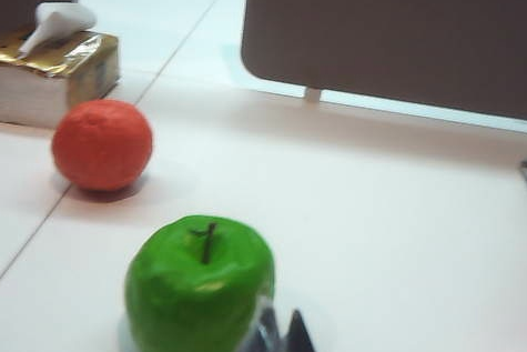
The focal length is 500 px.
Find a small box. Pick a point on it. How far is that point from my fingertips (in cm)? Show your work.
Where the fingertips would meet: at (279, 331), depth ≈ 9.5 cm
Small box: at (29, 91), depth ≈ 46.6 cm
Ahead = object depth - fingertip depth = 46.6 - 9.5 = 37.1 cm
Right of the fingertips ≈ -26.6 cm
Down from the fingertips ≈ -7.2 cm
Total distance = sqrt(ahead^2 + right^2 + down^2) = sqrt(37.1^2 + (-26.6)^2 + (-7.2)^2) = 46.2 cm
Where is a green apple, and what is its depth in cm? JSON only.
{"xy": [200, 274], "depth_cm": 25.1}
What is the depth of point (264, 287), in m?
0.270
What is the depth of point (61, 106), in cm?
47.3
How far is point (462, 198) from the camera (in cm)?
51.0
